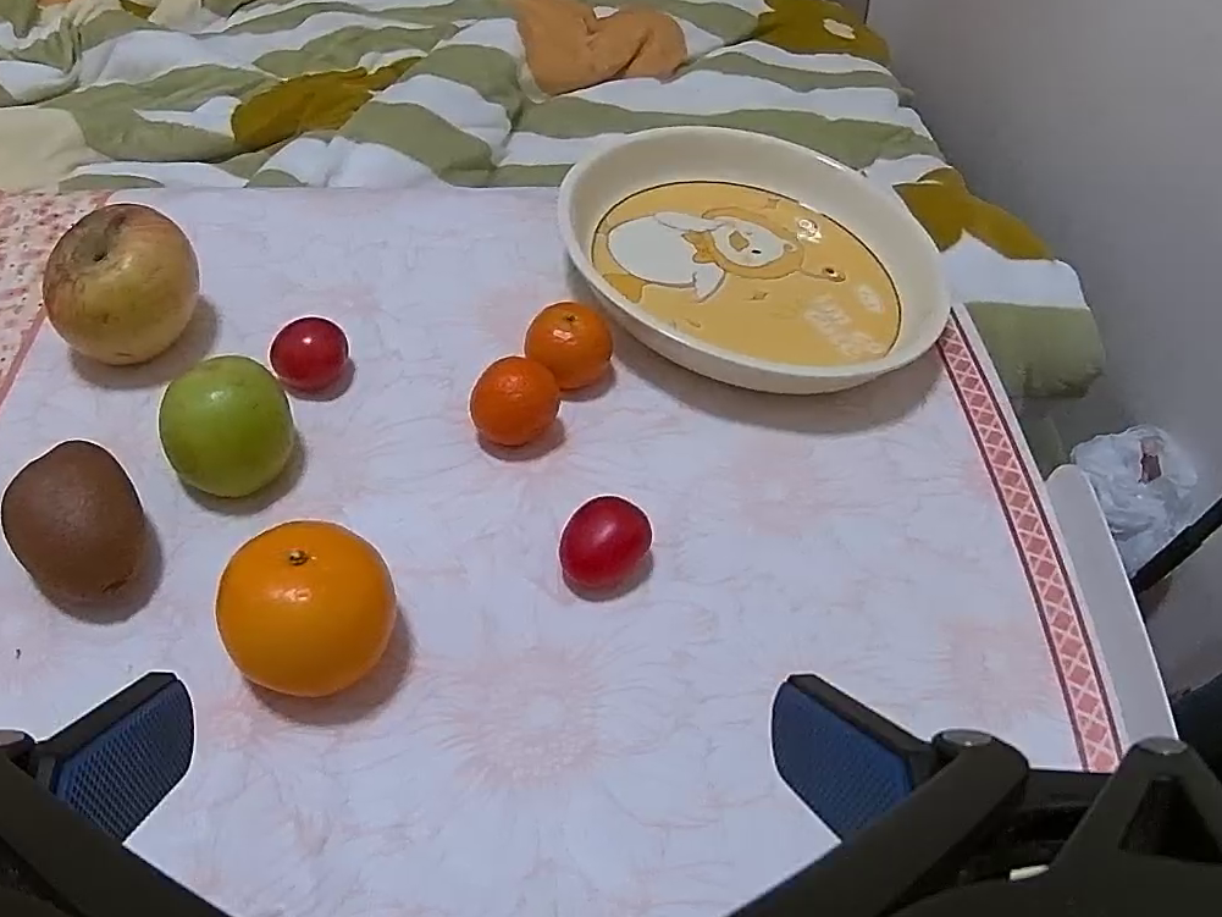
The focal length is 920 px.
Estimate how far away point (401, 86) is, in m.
0.83
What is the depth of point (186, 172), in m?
0.82
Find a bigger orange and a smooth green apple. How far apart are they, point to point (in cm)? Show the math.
Bigger orange: at (303, 611), depth ≈ 27.2 cm
Smooth green apple: at (221, 418), depth ≈ 32.6 cm
Difference across the image ≈ 7.4 cm
Depth difference = 32.6 - 27.2 = 5.4 cm
Distance = √(difference across the image² + depth difference²) = √(7.4² + 5.4²) = 9.2 cm
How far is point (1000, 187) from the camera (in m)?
0.99
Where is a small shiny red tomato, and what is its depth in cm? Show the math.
Location: (608, 539)
Edge pixels: (567, 580), (637, 509)
Span in pixels = √((637 - 567)² + (580 - 509)²) = 100 px
True span ≈ 3.6 cm
Distance = focal length × true span / span in pixels = 920 × 3.6 / 100 = 33.1 cm
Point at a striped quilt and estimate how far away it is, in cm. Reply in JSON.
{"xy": [255, 43], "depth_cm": 97.8}
